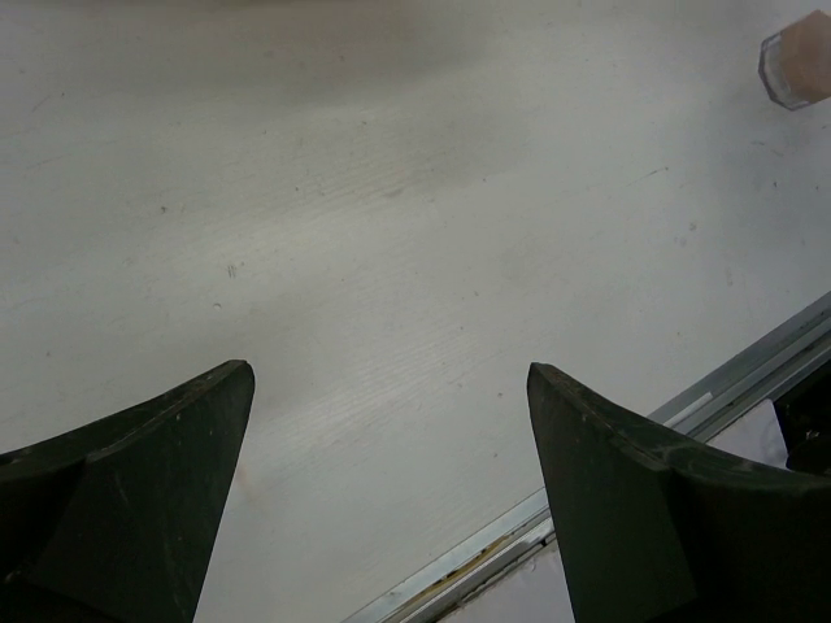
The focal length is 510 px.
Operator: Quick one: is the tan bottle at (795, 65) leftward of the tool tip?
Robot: no
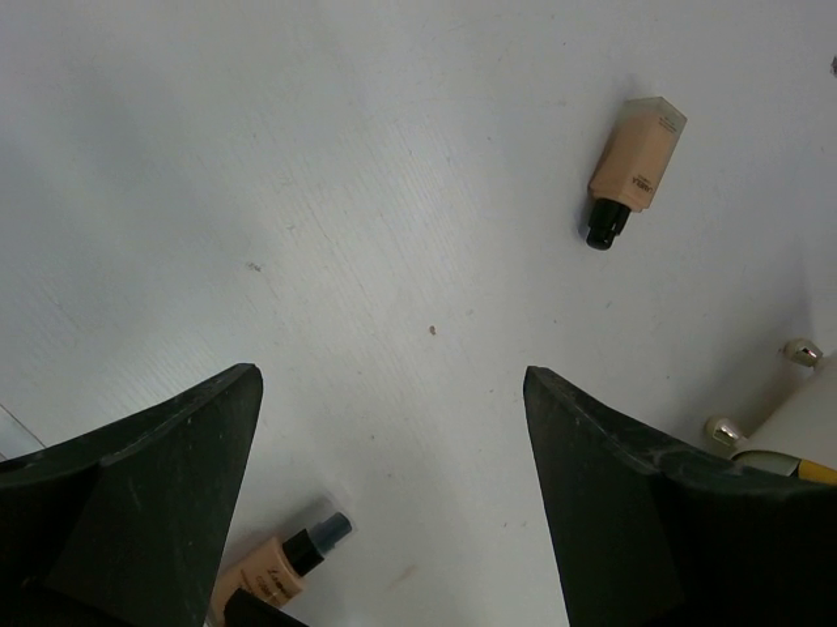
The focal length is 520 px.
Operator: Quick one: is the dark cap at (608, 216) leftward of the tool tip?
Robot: no
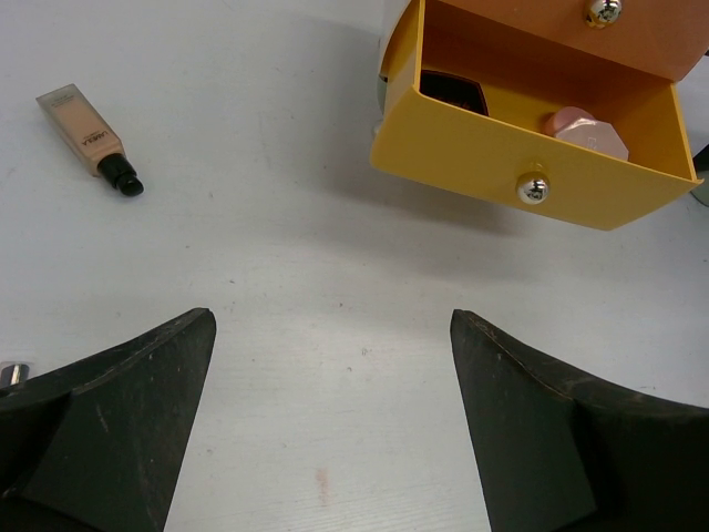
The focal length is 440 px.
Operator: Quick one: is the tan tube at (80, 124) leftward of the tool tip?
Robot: yes
